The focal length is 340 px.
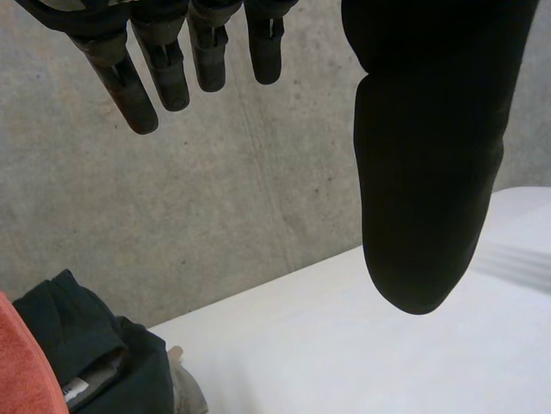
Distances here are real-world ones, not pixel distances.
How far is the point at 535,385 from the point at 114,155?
657mm

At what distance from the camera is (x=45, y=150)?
1.893ft

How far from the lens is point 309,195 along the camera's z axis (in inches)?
28.75

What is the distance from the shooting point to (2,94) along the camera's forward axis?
551 millimetres

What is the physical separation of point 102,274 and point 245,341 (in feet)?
1.02

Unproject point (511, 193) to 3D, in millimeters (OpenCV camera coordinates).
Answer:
(592, -41, 842)

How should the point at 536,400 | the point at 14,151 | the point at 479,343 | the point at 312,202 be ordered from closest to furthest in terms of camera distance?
the point at 536,400
the point at 479,343
the point at 14,151
the point at 312,202

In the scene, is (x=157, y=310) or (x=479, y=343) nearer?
(x=479, y=343)

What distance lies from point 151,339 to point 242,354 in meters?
0.18

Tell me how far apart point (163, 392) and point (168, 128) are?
18.27 inches

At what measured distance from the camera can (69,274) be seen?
366 millimetres

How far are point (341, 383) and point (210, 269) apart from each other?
38.0cm

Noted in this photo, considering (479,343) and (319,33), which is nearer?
(479,343)

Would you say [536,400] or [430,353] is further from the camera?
[430,353]

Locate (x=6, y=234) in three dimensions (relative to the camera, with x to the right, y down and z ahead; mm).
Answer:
(-463, 42, 574)

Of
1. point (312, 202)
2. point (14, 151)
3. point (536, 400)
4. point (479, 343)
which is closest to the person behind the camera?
point (536, 400)

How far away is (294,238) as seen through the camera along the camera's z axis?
28.72 inches

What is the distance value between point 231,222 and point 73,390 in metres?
0.44

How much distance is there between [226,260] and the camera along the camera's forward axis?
2.260 ft

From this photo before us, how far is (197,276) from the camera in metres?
0.67

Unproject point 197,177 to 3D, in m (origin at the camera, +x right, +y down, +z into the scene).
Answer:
(-0.152, -0.063, 0.655)

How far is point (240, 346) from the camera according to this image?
49.8 cm

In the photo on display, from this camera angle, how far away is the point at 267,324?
1.771 feet
